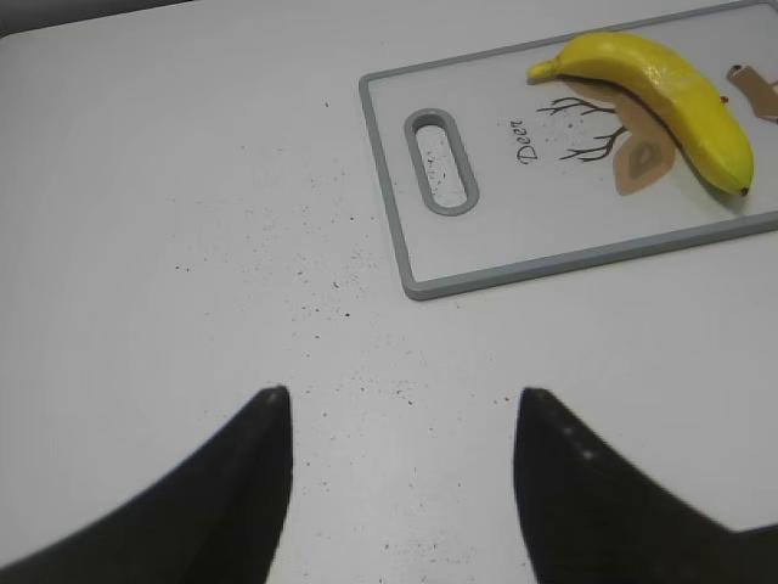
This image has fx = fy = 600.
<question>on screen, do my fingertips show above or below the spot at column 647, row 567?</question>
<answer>above</answer>
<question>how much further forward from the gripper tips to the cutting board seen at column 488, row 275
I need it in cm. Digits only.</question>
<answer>26</answer>
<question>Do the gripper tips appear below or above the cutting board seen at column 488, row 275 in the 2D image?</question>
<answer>below</answer>
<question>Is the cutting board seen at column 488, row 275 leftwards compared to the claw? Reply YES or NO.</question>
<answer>NO</answer>
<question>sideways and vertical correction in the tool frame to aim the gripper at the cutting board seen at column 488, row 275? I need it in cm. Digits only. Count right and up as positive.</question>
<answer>(6, -6)</answer>
